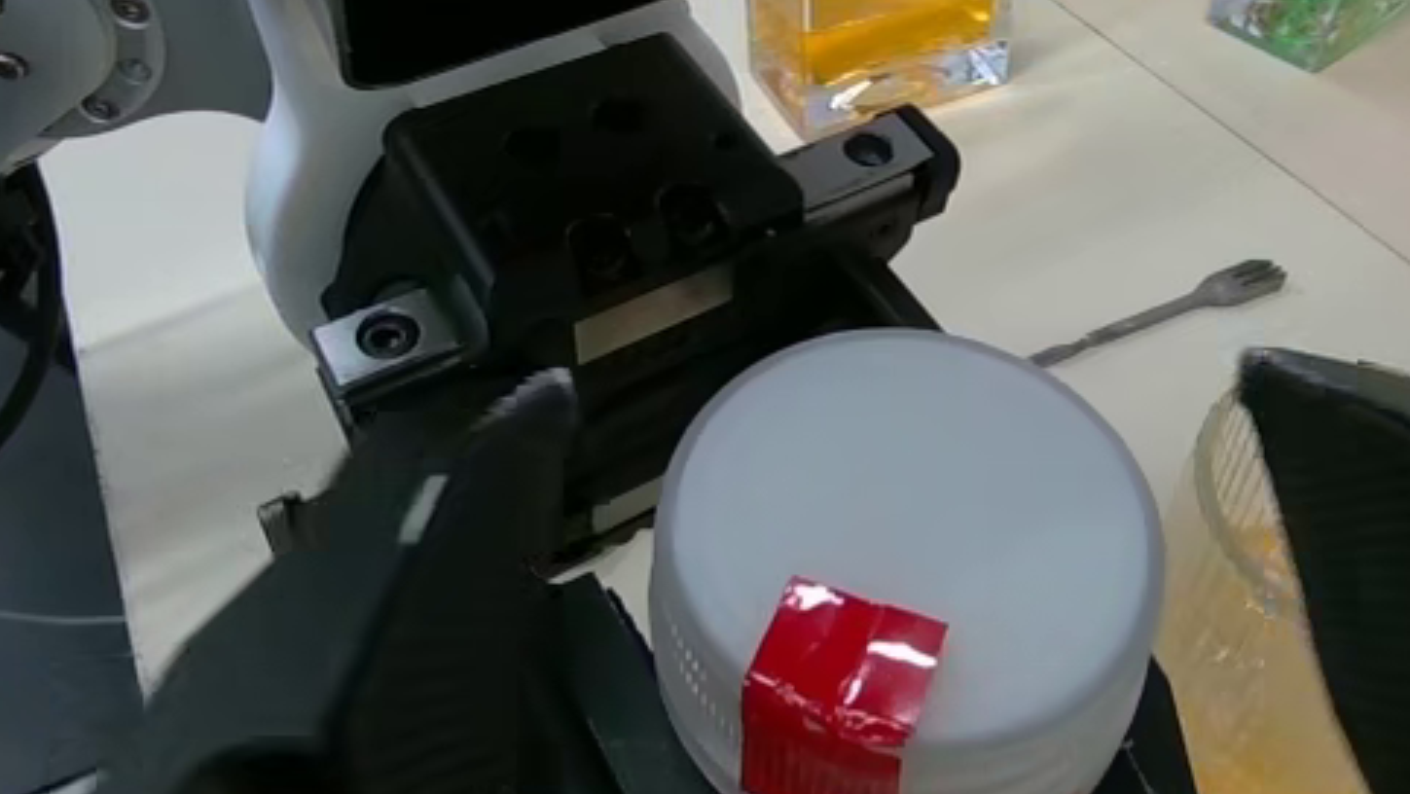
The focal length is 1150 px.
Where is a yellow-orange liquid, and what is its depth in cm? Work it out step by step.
Location: (859, 24)
Opposite edges: (755, 42), (995, 13)
Apparent size = √((995 - 755)² + (42 - 13)²) = 242 px
Actual size ≈ 9.0 cm
Distance = focal length × actual size / apparent size = 1150 × 9.0 / 242 = 42.8 cm
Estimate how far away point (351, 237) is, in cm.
14.0
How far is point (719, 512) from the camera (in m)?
0.09
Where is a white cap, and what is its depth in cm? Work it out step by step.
Location: (897, 465)
Opposite edges: (657, 552), (1149, 650)
Apparent size = √((1149 - 657)² + (650 - 552)²) = 502 px
Actual size ≈ 3.9 cm
Distance = focal length × actual size / apparent size = 1150 × 3.9 / 502 = 8.9 cm
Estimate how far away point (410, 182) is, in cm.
12.6
